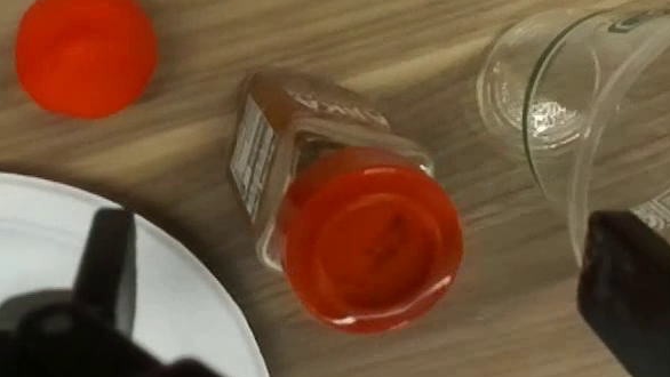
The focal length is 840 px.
The distance of point <476, 328> from the red cap at <372, 240> is about 15.9cm.
Between point <379, 93> and the red cap at <372, 240>, the more distant from the lens is point <379, 93>.
As far as I can tell, point <319, 22> is 29.2cm from the camera.
Between point <623, 168> and point <353, 168>, the one that comes first in depth is point <353, 168>.
From the viewpoint of this photo, point <476, 328> is 35.0cm away.
In camera coordinates, point <500, 296> has a depth of 34.7cm.
